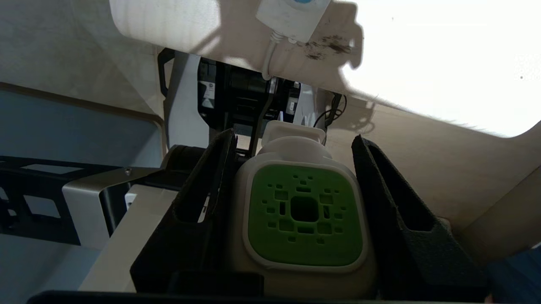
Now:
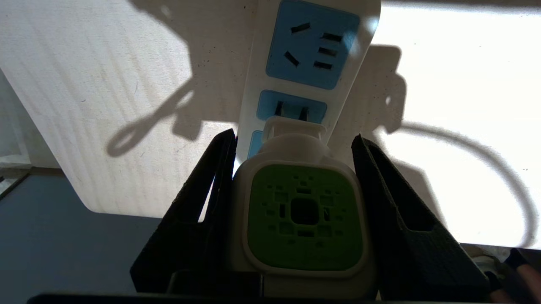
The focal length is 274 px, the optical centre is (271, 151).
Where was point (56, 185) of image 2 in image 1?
[19, 101]
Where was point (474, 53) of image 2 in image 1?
out of view
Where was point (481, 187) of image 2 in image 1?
[463, 43]
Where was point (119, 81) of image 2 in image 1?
out of view
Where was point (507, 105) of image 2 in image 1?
out of view
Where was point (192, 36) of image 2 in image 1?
out of view
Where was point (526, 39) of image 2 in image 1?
out of view
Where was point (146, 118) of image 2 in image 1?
out of view
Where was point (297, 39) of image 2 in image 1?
out of view
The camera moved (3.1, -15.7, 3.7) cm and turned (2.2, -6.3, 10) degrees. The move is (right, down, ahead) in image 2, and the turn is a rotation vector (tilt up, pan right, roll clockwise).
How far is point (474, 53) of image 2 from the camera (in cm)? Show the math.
Match in image 1: out of view, so can't triangulate
Depth ≈ 15.1 cm
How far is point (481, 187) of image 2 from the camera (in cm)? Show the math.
Match in image 1: (463, 43)
Lens distortion: small
Without the rotation = (463, 43) rotated by (-2.2, 6.3, -10) degrees = (485, 10)
Disparity in y = 10 − 187 = -177 px
Pixels from centre = 10 − 151 = -141 px
Depth = (focal length × move down − pixels from centre × move ahead) ÷ disparity = (274 × (-15.7) − (-141) × 3.7) ÷ (-177) = (-4301.8 − (-521.7)) ÷ (-177) = -3780.1 ÷ (-177) = 21.4 cm
